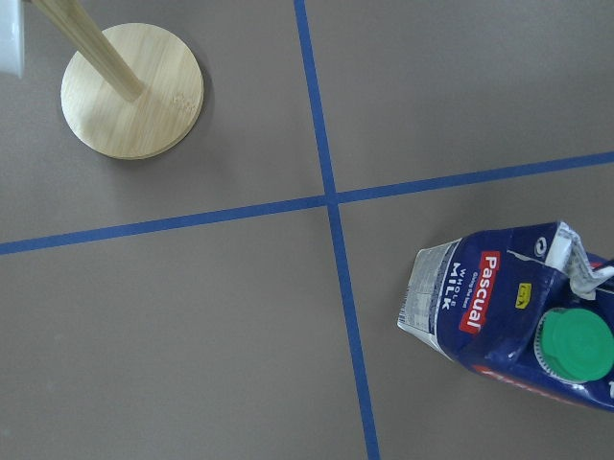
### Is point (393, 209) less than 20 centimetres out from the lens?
No.

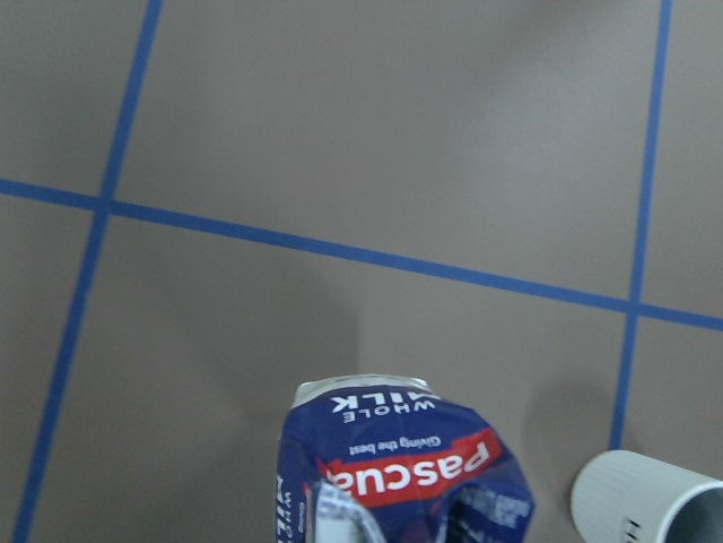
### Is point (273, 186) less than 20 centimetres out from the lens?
No.

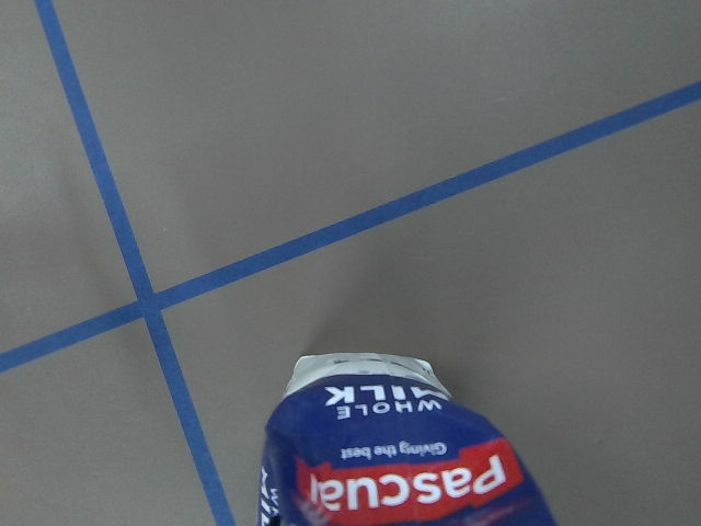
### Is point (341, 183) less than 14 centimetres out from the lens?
No.

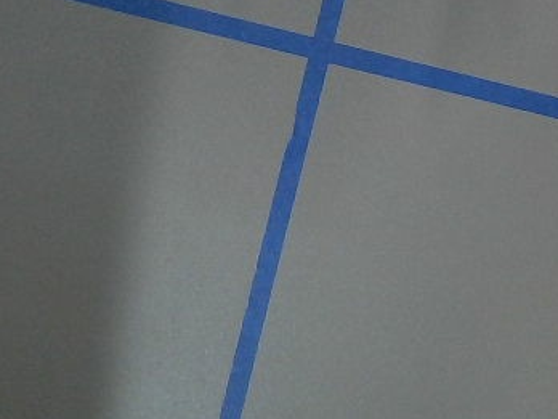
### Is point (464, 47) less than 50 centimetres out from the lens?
Yes.

